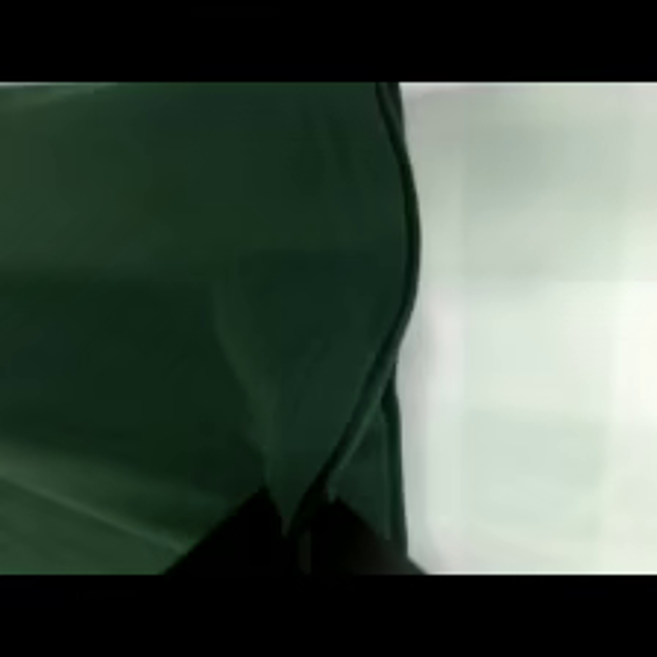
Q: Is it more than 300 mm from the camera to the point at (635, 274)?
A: No.
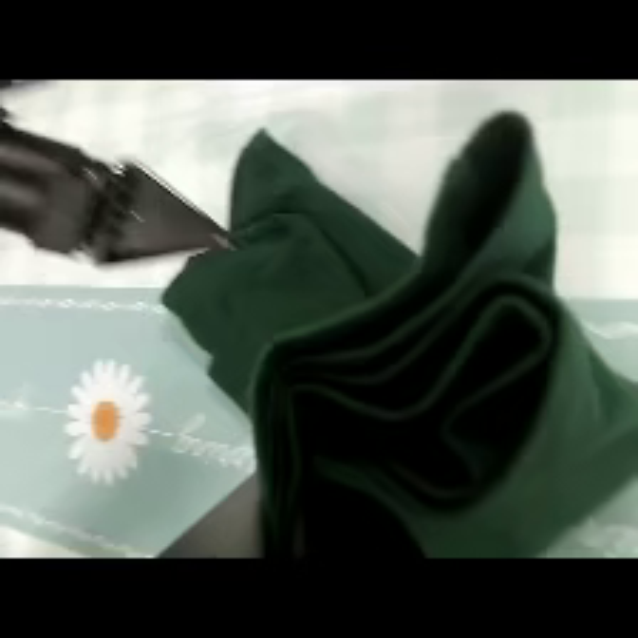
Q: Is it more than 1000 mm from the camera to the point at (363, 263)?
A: No.
